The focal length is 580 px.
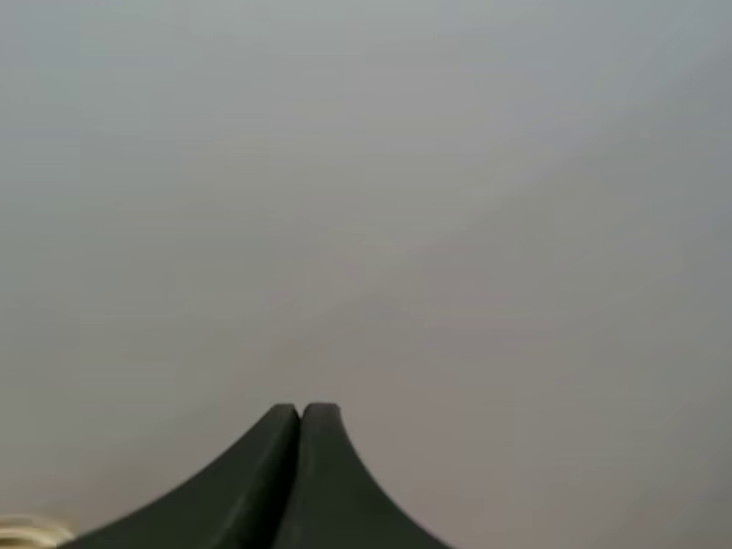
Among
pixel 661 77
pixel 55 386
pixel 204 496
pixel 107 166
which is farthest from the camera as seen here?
pixel 55 386

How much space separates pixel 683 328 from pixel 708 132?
13.6 cm

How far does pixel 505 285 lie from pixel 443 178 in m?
0.087

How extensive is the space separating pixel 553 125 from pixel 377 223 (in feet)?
0.415

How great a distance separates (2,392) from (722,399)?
1.812 feet

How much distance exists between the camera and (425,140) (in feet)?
1.188

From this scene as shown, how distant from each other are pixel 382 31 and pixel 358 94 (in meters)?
0.038

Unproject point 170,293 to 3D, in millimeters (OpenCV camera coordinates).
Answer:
(-139, 13, 409)

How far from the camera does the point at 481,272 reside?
1.291 ft

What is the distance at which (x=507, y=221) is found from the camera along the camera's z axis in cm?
38.0

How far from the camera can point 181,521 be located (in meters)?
0.065

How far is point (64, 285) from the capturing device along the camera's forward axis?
0.411m

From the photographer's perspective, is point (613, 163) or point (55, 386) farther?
point (55, 386)

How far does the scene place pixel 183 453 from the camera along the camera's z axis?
464mm

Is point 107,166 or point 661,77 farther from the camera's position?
point 107,166

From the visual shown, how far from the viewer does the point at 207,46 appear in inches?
13.60

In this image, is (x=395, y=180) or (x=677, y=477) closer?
(x=395, y=180)

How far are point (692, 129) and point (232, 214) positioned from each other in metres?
0.298

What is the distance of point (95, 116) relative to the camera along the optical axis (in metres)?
0.364

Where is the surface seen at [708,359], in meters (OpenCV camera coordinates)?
(0.247, 0.062, 0.411)

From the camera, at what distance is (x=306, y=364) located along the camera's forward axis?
42.6cm

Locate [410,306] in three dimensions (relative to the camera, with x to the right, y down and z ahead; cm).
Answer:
(3.1, 2.2, 40.5)

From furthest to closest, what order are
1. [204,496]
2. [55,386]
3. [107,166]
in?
[55,386]
[107,166]
[204,496]
